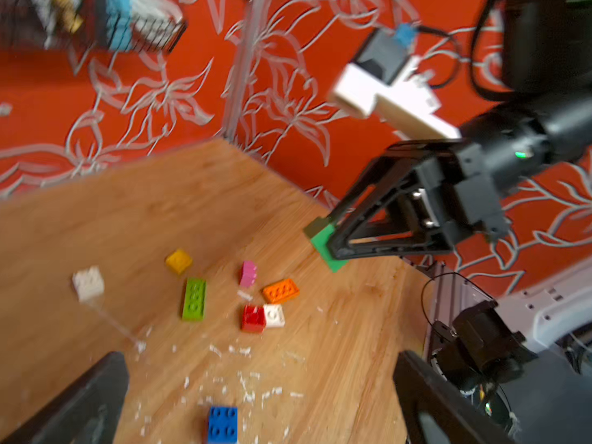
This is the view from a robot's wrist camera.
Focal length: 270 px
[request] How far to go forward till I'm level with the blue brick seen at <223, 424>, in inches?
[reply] 4.2 inches more.
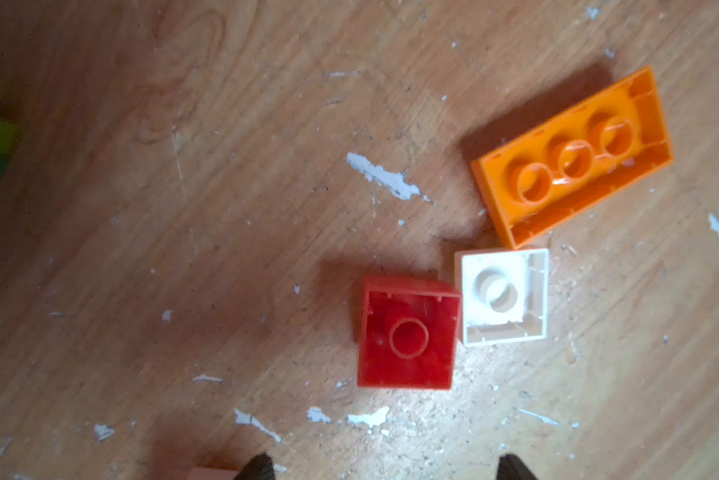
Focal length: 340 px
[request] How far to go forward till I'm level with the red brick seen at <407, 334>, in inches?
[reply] 1.2 inches more.
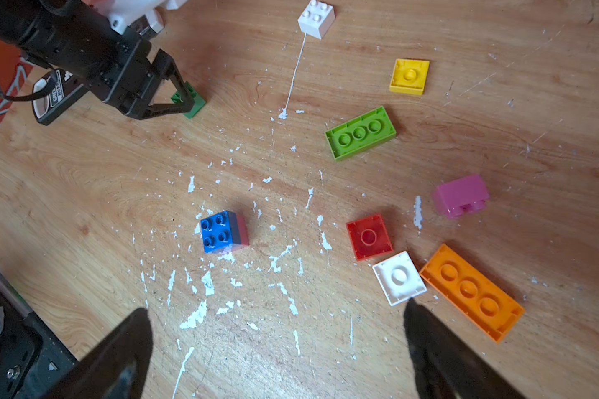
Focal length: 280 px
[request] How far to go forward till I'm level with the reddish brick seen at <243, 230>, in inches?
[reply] 6.8 inches more.
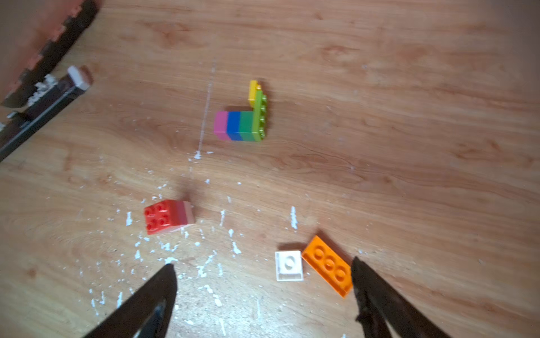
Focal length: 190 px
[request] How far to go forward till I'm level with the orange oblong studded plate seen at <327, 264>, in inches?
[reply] 3.8 inches more.
